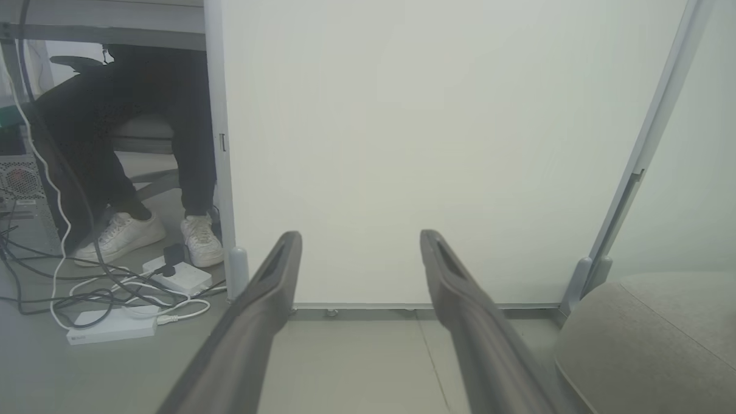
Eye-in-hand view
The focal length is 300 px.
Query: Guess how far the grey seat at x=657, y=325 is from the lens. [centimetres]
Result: The depth is 45.8 cm.
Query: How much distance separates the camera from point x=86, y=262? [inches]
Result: 37.6 in.
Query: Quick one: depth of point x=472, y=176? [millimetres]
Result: Estimated at 716 mm.
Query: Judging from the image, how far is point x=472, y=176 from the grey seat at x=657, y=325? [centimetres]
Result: Roughly 43.5 cm.
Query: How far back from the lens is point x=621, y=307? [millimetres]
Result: It's roughly 521 mm from the lens.
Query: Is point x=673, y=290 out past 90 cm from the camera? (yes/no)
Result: No.
